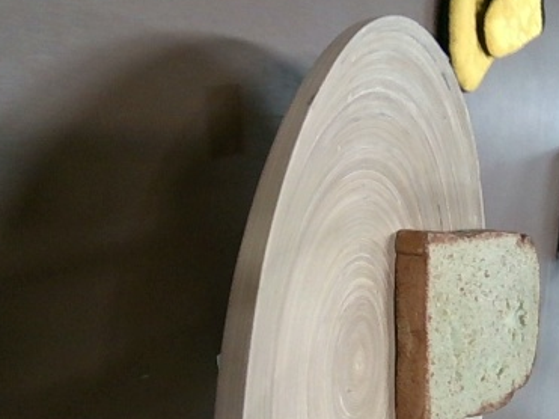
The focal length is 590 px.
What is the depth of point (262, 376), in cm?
18.5
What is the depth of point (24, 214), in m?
0.174
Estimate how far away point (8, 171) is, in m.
0.167
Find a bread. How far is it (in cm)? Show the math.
Pixel: (467, 287)
Endpoints: (467, 231), (467, 416)
Apparent size = 416 - 231 = 185 px
Physical size ≈ 9.8 cm
Depth = focal length * physical size / apparent size = 590 * 9.8 / 185 = 31.3 cm
